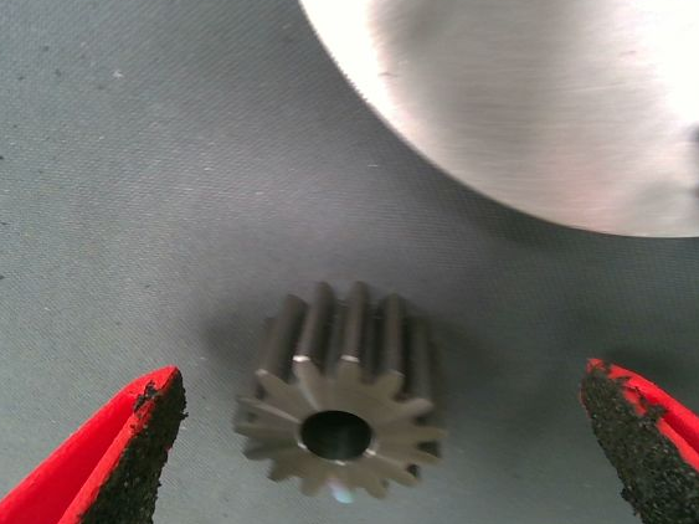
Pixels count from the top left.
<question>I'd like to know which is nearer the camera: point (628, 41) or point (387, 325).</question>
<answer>Point (628, 41) is in front.</answer>
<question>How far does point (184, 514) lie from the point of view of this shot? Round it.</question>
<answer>Its depth is about 15 centimetres.</answer>
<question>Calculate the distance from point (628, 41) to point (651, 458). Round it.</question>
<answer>It's about 7 centimetres.</answer>
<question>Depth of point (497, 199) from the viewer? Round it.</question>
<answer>9 centimetres.</answer>
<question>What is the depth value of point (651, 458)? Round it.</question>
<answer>Depth: 8 centimetres.</answer>
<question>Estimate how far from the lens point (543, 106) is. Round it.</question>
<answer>8 centimetres.</answer>
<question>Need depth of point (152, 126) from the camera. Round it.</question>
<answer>The depth is 9 centimetres.</answer>
